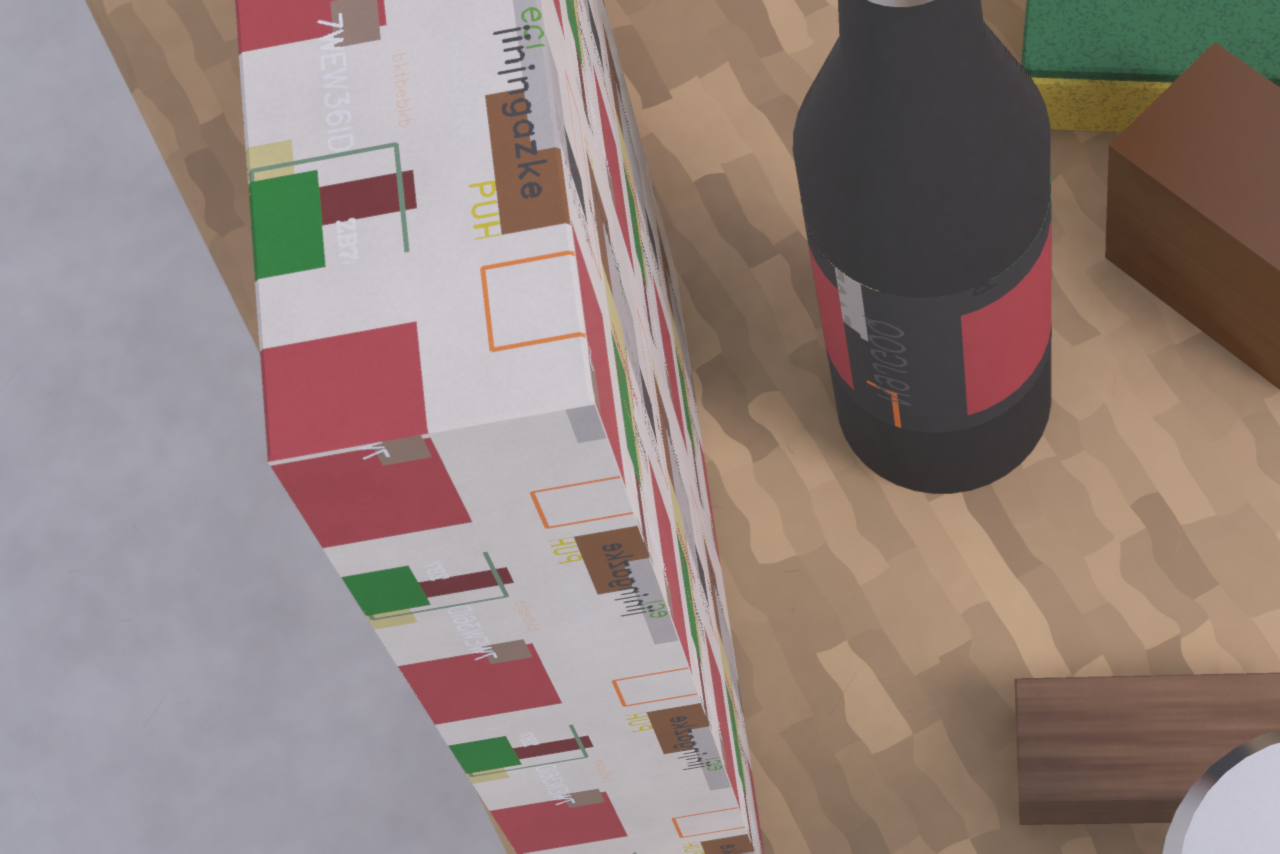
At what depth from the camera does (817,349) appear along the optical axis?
2.493 ft

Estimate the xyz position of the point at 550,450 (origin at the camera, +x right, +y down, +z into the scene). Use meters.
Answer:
(-0.015, 0.004, 0.441)

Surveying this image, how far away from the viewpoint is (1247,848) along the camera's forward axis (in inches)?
22.49

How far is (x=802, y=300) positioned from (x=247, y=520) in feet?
2.455

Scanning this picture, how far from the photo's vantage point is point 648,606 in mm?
505

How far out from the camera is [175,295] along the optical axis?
153.1 cm

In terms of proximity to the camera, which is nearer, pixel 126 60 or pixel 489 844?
pixel 126 60

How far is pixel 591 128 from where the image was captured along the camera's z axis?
531mm

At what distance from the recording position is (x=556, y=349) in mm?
432

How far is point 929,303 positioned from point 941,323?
0.036ft

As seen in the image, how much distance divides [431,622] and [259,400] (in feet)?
3.318

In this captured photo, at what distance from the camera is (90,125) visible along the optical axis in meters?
1.590

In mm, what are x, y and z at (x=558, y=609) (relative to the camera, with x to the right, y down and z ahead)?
(-15, 34, 501)

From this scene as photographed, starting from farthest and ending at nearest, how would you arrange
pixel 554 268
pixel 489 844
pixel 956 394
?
1. pixel 489 844
2. pixel 956 394
3. pixel 554 268

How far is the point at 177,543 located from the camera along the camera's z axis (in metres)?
1.463

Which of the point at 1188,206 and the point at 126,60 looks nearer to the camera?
the point at 1188,206

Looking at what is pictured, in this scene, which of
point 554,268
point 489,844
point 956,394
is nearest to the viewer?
point 554,268

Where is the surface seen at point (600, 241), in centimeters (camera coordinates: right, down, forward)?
(-0.7, -3.5, 50.2)

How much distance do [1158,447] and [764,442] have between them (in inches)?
4.26

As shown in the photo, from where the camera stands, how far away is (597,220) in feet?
1.653

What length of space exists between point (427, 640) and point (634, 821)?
13.0 centimetres

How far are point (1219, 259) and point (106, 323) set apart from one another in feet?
3.096

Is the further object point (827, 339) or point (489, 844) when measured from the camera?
point (489, 844)
